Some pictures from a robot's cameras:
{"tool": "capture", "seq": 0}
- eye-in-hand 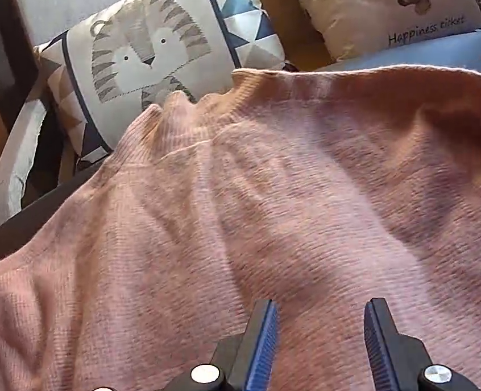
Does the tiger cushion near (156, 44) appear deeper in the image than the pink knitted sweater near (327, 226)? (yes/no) yes
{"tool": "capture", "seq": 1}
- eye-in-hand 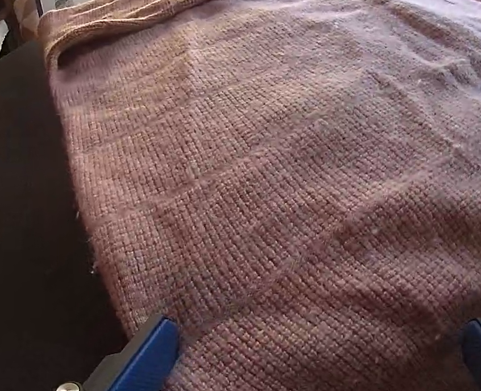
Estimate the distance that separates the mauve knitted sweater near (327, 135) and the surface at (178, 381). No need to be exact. 120 millimeters
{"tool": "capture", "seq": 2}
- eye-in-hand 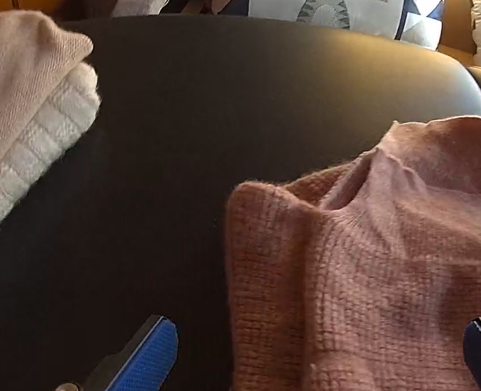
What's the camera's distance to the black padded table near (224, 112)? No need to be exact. 234 millimeters
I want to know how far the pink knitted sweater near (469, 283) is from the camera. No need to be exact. 128 millimeters
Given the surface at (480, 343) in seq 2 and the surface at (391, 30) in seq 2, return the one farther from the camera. the surface at (391, 30) in seq 2
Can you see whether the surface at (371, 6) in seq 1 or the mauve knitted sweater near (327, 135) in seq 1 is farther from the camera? the surface at (371, 6) in seq 1
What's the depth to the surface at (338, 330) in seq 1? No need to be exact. 104 millimeters
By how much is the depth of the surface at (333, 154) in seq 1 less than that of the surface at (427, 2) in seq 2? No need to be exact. 465 millimeters
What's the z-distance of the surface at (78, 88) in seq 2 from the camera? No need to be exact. 205 millimeters
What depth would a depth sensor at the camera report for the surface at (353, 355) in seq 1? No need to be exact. 98 millimeters
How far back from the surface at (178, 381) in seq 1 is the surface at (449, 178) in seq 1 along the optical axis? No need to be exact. 23 millimeters
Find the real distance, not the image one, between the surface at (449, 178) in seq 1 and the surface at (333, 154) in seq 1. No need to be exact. 52 millimeters
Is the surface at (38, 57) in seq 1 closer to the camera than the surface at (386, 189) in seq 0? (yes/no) no
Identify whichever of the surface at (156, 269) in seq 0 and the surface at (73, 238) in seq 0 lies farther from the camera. the surface at (73, 238) in seq 0
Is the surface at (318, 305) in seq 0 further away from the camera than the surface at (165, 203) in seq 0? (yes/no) no
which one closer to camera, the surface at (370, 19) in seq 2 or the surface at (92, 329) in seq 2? the surface at (92, 329) in seq 2
